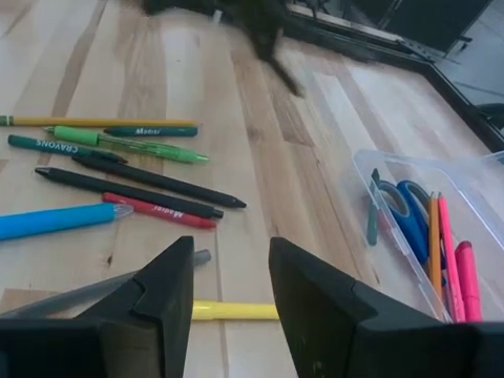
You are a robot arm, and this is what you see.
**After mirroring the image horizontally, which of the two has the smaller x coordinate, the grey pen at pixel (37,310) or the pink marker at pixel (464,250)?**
the pink marker

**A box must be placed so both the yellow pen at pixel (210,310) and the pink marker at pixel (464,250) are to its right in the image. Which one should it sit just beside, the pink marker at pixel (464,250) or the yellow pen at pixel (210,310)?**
the yellow pen

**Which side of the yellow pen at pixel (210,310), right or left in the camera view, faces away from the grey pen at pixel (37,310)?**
right

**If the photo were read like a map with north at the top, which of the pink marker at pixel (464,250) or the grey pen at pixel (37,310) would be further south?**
the grey pen

